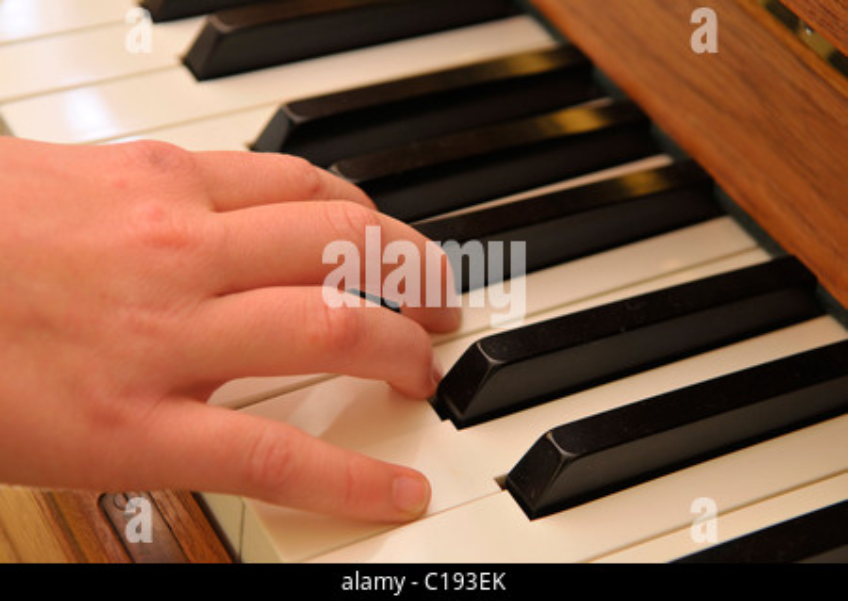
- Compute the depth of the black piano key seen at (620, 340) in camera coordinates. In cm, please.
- Approximately 39.4 centimetres.
